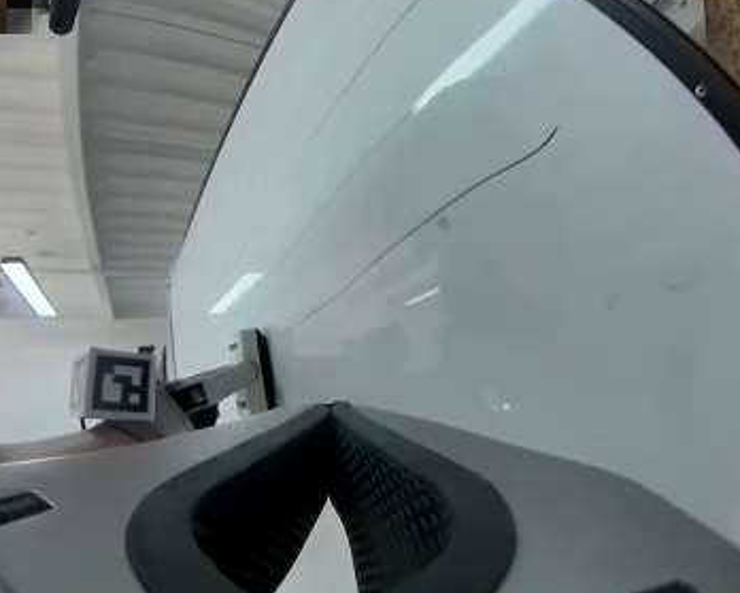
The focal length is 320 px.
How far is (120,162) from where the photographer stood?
5.981ft

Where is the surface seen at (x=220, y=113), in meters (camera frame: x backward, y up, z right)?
(-1.852, 1.269, -1.048)

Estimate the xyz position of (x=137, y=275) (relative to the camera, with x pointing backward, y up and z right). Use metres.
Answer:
(-3.083, 0.159, -2.628)

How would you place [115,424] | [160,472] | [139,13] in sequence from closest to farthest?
[160,472], [115,424], [139,13]

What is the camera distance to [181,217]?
2.632 m

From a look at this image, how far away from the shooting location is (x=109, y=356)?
0.239 metres

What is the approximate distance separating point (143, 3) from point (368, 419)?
7.069ft

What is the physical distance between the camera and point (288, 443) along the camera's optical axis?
9.0 centimetres

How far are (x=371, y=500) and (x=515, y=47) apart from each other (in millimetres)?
252

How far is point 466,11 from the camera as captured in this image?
183 millimetres

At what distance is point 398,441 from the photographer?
0.301ft

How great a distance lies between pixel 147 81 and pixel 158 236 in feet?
5.420

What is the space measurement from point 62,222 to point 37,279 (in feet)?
3.535

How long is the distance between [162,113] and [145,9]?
0.730 meters

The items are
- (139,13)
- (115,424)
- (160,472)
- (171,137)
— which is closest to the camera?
(160,472)

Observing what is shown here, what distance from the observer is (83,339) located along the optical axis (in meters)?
3.131

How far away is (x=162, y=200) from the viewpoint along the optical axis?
92.49 inches

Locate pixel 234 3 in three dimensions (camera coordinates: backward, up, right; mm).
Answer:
(-1215, 1612, -725)

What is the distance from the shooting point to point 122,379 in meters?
0.241

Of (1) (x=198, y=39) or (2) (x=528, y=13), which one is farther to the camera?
(1) (x=198, y=39)

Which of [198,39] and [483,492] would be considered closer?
[483,492]

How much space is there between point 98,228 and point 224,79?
183.7 centimetres

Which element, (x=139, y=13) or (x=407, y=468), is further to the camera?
(x=139, y=13)
